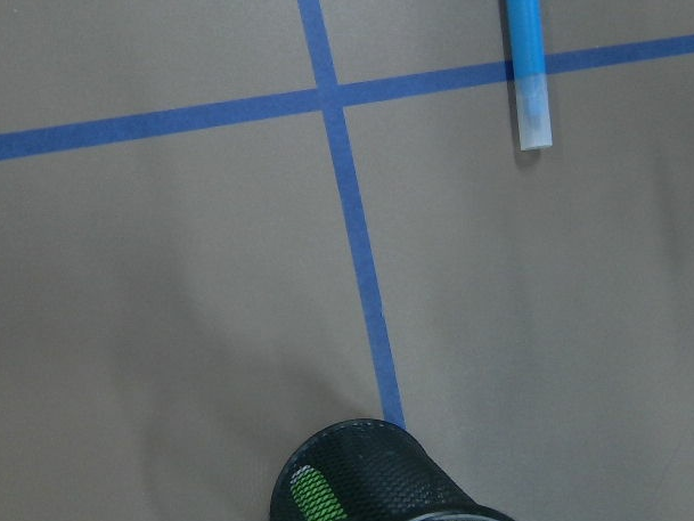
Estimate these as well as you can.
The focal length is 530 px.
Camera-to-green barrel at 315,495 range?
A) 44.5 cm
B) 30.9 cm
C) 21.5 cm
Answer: C)
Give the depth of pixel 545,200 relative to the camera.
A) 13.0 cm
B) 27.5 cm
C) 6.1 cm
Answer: B)
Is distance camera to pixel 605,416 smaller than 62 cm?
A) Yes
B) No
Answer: A)
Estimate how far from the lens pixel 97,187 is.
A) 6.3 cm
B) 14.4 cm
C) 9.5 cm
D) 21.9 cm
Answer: D)
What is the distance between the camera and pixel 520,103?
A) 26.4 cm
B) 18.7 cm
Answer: A)
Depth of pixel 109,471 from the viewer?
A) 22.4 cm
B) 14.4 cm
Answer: A)
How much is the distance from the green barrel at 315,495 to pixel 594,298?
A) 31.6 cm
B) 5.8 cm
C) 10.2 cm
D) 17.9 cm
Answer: D)
